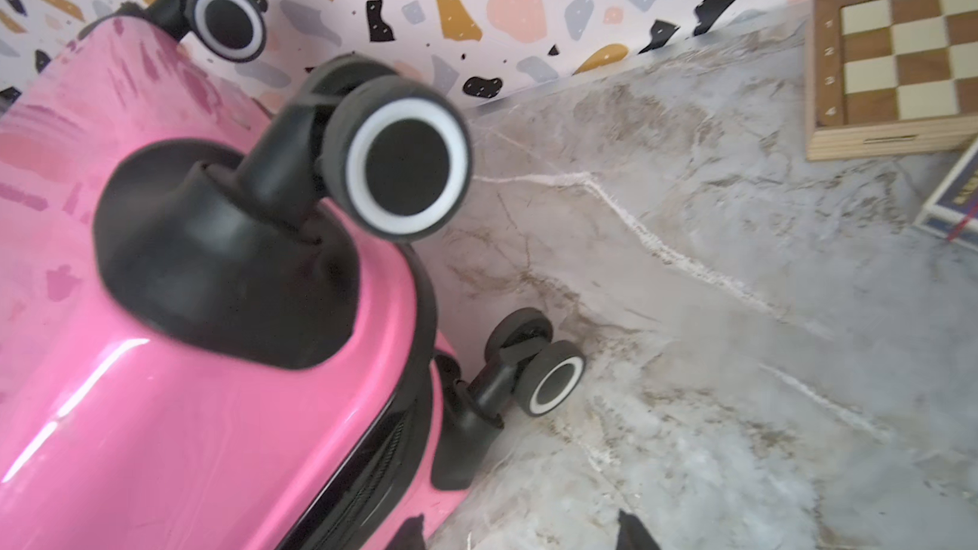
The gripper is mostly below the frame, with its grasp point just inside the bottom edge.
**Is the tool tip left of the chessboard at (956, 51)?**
yes

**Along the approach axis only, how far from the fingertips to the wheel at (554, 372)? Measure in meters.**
0.148

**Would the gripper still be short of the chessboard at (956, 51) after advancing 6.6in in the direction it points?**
yes

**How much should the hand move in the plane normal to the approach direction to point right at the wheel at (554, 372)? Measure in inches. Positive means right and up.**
[0.8, -2.3]

